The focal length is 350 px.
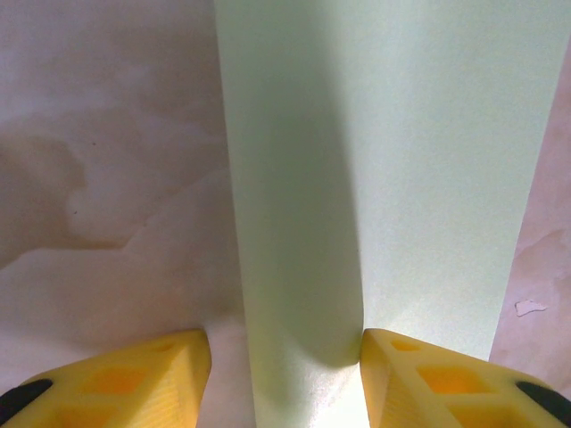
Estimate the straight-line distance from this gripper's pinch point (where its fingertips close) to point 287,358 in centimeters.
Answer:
0.7

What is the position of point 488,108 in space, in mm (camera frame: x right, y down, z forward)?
(54, -28, 89)

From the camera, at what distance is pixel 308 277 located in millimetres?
93

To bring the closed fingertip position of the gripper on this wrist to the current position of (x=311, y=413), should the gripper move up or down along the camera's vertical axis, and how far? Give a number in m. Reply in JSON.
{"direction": "down", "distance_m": 0.027}

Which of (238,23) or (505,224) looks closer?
(238,23)

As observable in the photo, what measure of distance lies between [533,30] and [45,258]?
0.404ft

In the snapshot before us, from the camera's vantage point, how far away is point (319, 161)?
0.08 metres

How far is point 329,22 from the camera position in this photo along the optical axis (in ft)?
0.23

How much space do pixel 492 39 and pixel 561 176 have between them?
5.2 cm

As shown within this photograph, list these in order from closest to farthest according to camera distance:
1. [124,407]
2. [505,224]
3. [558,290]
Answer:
[124,407] → [505,224] → [558,290]

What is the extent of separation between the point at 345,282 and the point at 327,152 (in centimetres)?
3.7

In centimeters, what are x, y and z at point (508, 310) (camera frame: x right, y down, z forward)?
(8.1, 3.3, 12.4)

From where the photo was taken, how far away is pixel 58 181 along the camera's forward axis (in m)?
0.07

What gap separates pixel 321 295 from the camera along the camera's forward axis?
0.10 meters

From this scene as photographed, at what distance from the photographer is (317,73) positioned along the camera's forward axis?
0.242ft

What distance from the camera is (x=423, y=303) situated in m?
0.11

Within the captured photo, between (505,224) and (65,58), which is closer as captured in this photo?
(65,58)

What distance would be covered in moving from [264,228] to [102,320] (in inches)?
1.70

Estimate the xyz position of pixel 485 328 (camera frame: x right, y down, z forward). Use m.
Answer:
(0.073, 0.040, 0.124)

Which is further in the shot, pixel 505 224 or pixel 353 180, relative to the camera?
pixel 505 224

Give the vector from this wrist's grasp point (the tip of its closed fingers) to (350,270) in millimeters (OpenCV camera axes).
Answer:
(18, -20, 2)

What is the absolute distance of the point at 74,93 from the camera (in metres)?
0.06

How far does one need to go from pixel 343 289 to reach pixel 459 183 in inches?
1.69

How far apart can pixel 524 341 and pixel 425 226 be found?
0.08m

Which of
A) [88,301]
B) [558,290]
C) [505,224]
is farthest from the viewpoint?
[558,290]

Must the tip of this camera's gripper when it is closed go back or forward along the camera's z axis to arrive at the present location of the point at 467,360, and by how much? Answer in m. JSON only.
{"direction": "back", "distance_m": 0.022}

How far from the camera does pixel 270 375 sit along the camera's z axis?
0.10 m
